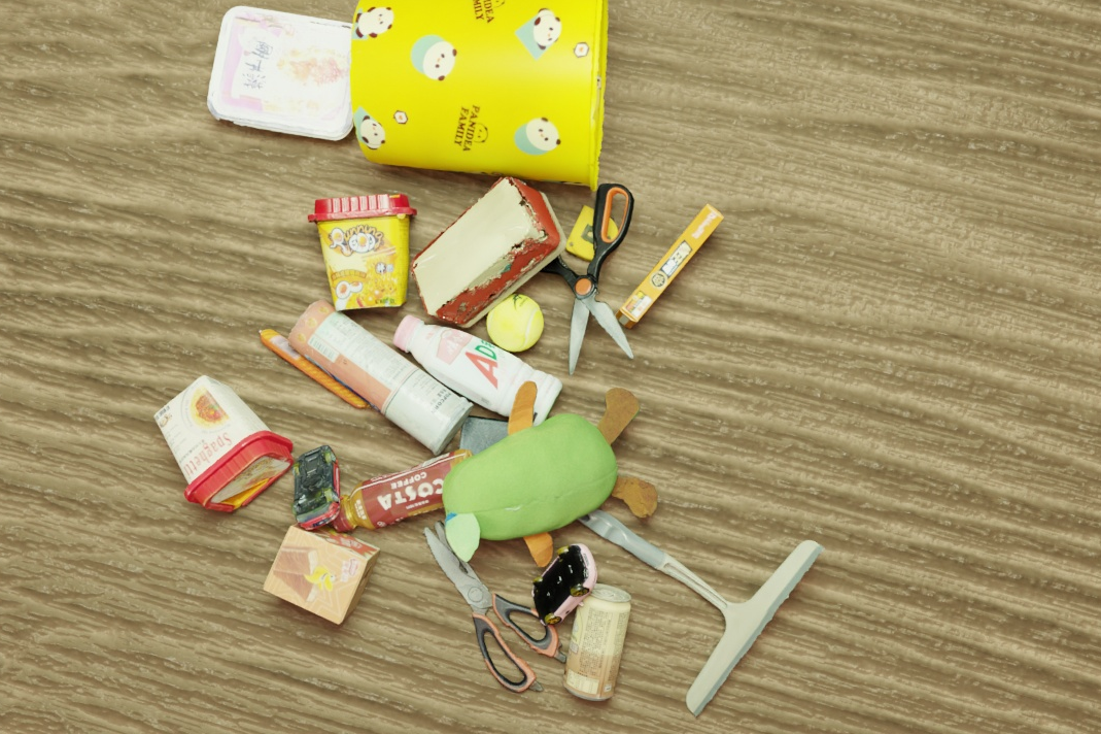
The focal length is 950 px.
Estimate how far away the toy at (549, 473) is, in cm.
101.7
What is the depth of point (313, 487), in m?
1.038
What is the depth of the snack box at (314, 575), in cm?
106.2
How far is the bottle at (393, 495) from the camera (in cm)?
107.4
